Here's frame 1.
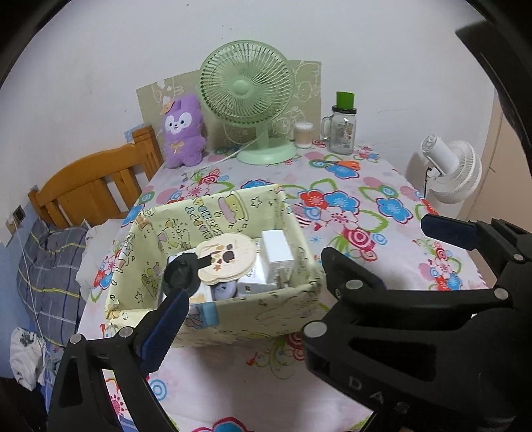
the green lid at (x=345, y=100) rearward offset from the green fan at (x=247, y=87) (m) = 0.099
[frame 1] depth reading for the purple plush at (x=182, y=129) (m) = 0.494
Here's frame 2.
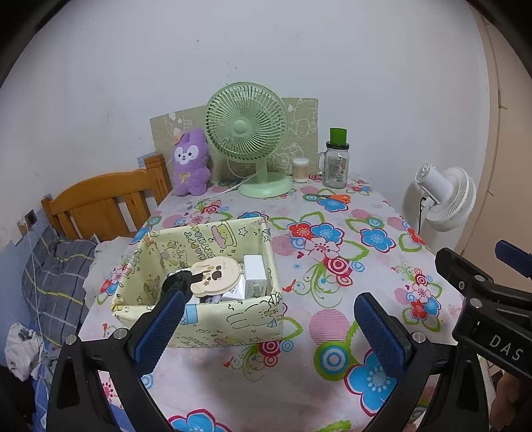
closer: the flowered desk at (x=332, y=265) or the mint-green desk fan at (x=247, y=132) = flowered desk
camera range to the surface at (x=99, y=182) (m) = 0.641
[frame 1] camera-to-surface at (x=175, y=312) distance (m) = 0.087
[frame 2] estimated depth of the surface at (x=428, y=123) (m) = 0.577
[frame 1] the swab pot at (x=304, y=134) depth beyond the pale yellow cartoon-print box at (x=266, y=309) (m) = 0.417
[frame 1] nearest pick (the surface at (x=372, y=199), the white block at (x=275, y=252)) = white block at (x=275, y=252)
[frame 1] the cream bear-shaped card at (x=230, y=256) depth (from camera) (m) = 0.242
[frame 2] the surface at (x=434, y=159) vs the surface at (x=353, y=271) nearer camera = surface at (x=353, y=271)
